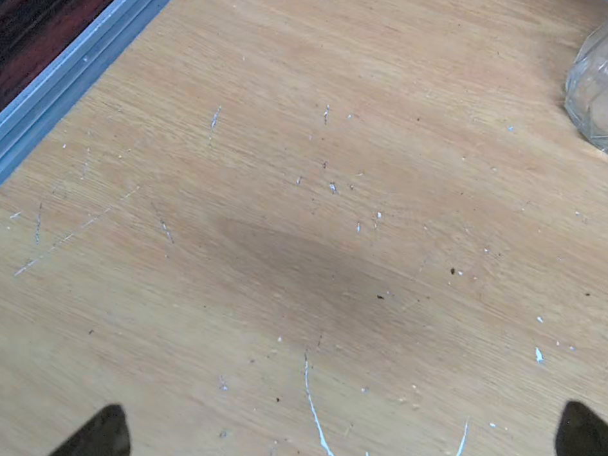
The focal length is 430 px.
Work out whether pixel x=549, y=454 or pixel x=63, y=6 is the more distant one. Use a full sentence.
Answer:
In terms of distance to the camera, between pixel x=549, y=454 and pixel x=63, y=6 the larger belongs to pixel x=63, y=6.
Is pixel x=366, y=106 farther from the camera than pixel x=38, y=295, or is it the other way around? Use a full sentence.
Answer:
Of pixel x=366, y=106 and pixel x=38, y=295, the more distant from the viewpoint is pixel x=366, y=106.
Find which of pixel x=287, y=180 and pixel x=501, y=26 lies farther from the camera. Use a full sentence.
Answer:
Of pixel x=287, y=180 and pixel x=501, y=26, the more remote from the camera is pixel x=501, y=26.
